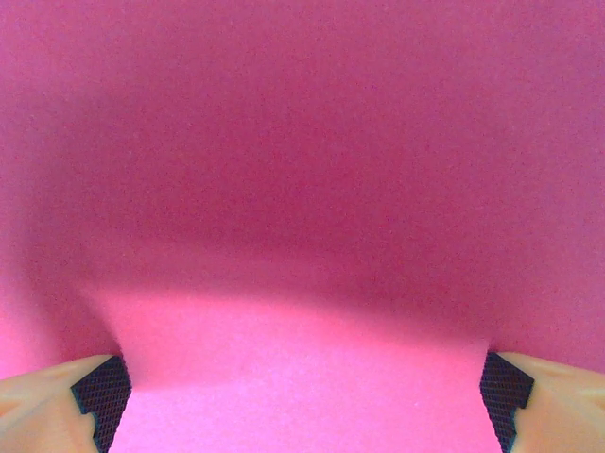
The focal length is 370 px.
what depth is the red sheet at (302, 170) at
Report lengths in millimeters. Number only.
73
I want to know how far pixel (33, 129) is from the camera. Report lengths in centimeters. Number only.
6.9
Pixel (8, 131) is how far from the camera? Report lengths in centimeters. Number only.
6.9
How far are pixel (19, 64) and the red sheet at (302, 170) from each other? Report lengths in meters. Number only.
0.054
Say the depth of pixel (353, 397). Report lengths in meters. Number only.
0.096
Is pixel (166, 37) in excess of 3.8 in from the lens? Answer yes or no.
no
